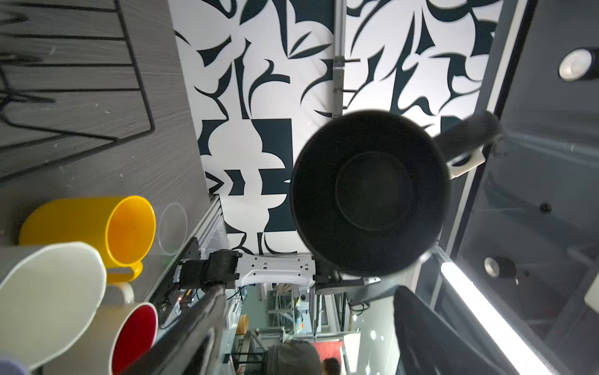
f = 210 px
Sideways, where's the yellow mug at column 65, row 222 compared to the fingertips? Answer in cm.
Roughly 26.6 cm left for the yellow mug at column 65, row 222.
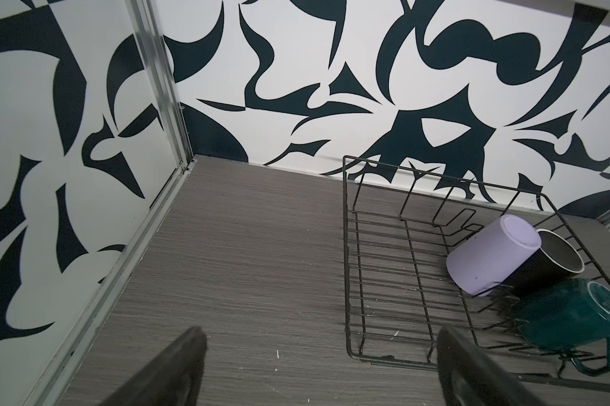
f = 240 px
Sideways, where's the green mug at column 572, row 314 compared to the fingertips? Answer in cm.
Roughly 35.8 cm right for the green mug at column 572, row 314.
